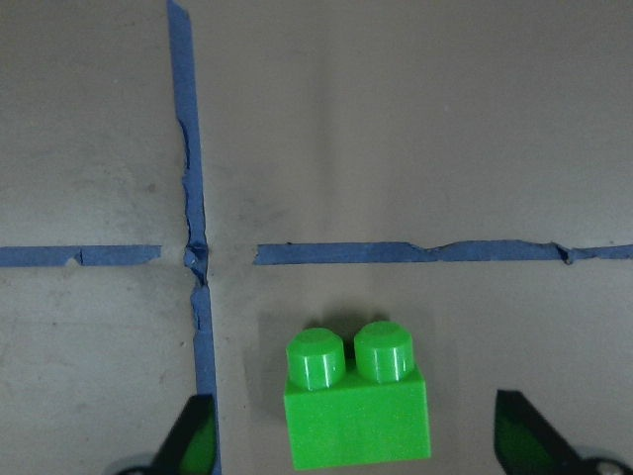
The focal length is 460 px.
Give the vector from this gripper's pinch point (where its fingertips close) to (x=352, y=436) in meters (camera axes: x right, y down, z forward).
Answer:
(0.003, 0.031, 0.045)

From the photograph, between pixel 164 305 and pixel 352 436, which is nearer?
pixel 352 436

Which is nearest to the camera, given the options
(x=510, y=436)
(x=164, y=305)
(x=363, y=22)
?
(x=510, y=436)

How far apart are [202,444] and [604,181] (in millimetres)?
205

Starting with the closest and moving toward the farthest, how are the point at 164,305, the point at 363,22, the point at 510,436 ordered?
the point at 510,436
the point at 363,22
the point at 164,305

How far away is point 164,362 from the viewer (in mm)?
234

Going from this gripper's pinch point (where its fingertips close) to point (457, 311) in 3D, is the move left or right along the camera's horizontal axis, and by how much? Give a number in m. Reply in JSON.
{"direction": "right", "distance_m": 0.057}

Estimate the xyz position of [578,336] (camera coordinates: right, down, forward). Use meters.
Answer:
(0.130, 0.050, 0.230)

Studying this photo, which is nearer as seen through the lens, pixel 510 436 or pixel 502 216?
pixel 510 436

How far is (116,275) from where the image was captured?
0.738 ft

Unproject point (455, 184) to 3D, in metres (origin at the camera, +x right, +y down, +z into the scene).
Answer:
(0.064, -0.025, 0.215)

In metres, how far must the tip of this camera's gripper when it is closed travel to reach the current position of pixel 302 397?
0.048

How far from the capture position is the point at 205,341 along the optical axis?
232 mm

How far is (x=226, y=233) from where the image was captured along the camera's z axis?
0.220m

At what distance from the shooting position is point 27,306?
0.750 feet

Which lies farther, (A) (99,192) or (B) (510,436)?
(A) (99,192)

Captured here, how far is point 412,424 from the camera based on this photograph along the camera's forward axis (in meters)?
0.204

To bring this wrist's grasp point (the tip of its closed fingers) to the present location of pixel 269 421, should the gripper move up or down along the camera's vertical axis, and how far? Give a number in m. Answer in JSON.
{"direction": "down", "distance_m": 0.038}

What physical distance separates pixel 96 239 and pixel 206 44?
106 mm

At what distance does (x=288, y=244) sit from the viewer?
0.221 metres

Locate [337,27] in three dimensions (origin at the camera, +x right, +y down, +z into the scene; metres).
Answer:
(0.008, -0.092, 0.202)

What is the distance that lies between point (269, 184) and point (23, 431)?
0.188m

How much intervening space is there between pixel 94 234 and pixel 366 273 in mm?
132

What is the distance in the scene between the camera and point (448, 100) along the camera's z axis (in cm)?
20.7

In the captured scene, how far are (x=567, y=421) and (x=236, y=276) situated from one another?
187 millimetres

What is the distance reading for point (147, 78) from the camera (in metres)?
0.206

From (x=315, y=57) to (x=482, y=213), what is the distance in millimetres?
105
